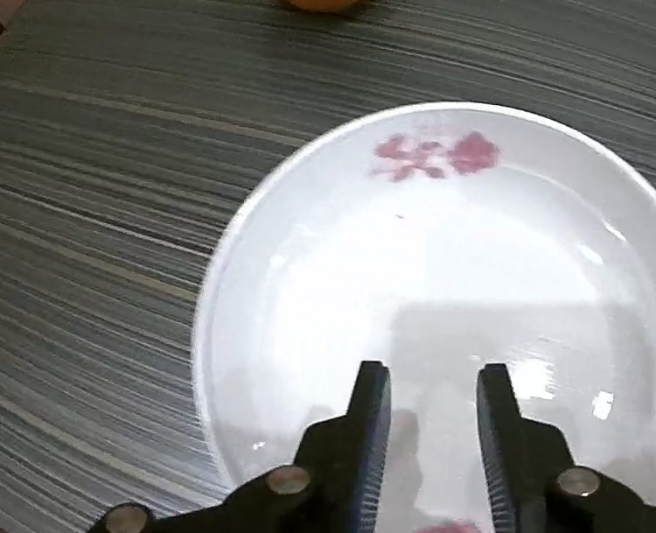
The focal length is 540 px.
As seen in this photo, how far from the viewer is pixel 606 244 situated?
0.19 m

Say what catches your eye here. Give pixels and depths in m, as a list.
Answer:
- large plate (458, 260): 0.194 m

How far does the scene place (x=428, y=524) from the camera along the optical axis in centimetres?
16.3

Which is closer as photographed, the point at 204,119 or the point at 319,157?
the point at 319,157

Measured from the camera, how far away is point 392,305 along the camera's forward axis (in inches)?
7.50

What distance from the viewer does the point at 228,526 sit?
72 mm

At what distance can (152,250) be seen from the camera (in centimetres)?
21.9

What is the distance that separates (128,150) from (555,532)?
0.754ft

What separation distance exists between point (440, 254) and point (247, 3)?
169 mm

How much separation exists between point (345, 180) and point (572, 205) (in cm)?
8.8

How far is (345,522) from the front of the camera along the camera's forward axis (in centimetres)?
7.6

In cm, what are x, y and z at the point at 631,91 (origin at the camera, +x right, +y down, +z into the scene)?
(14.2, -8.3, 21.7)

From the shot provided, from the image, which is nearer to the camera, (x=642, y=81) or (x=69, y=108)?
(x=642, y=81)

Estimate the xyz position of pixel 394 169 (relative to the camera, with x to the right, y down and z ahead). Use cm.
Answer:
(2.4, -3.6, 19.7)

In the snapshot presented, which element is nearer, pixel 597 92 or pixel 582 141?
pixel 582 141

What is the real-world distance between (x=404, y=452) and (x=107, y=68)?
9.07 inches

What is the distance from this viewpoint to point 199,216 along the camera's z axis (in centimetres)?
22.1

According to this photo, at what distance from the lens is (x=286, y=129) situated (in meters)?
0.23
